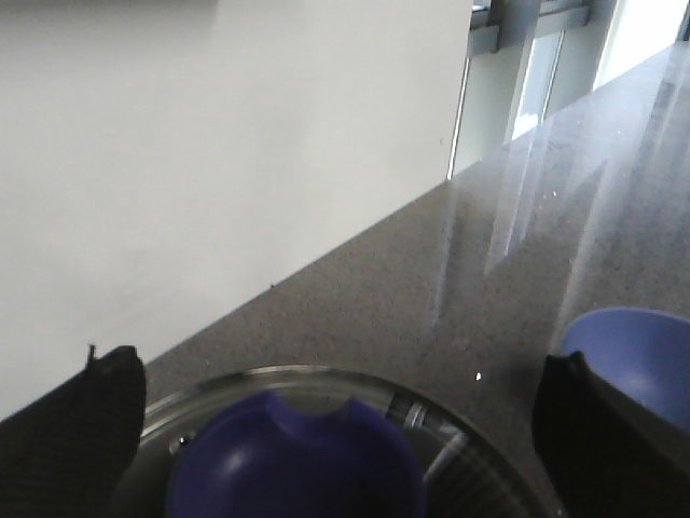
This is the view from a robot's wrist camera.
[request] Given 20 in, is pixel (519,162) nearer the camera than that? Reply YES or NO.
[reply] NO
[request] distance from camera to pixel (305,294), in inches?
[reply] Its depth is about 20.3 in.
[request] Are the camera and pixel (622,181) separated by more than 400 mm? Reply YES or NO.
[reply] YES
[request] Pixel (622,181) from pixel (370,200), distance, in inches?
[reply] Around 16.8 in, point to point.
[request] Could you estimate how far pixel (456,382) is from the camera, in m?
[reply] 0.430 m, roughly.
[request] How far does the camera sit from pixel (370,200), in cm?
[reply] Its depth is about 62.5 cm.
